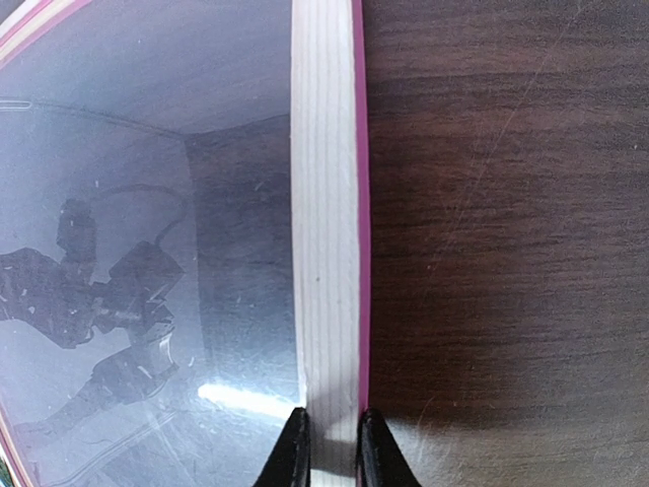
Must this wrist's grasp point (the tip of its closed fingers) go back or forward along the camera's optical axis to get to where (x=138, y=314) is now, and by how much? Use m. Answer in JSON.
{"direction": "forward", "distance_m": 0.030}

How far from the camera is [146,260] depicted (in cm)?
11.8

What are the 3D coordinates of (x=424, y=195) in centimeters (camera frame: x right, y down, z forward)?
(2.6, -1.3, 9.2)

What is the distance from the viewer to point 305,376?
0.280 ft

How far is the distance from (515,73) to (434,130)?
0.03 metres

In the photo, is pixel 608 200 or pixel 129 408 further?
pixel 129 408

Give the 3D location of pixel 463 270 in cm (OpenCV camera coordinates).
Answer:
(3.8, 0.8, 9.1)

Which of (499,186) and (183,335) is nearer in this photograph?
(499,186)

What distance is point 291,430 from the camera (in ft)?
0.25

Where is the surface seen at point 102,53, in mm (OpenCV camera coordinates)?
(-104, -87, 118)

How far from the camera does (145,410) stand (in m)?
0.13

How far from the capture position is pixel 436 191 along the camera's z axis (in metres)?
0.09

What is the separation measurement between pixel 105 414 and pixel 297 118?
169 millimetres

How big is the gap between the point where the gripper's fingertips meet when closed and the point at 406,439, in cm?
2.7

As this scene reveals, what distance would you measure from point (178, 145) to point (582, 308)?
0.14 metres

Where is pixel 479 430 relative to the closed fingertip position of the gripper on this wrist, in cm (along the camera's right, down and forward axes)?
(4.7, 0.7, 0.1)

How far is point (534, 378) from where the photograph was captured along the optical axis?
3.44 inches

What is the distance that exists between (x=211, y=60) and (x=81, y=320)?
132 mm

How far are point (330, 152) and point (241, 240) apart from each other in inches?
1.65

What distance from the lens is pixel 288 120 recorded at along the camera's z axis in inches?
3.91

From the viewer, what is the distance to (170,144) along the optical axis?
0.11m

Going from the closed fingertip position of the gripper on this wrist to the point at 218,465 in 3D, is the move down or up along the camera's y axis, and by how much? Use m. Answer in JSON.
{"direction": "down", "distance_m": 0.040}

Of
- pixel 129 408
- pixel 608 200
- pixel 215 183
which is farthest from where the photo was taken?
pixel 129 408

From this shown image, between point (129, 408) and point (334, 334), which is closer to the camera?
point (334, 334)

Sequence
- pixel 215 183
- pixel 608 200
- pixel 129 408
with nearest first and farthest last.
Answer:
pixel 608 200 < pixel 215 183 < pixel 129 408

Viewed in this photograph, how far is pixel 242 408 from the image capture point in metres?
0.11
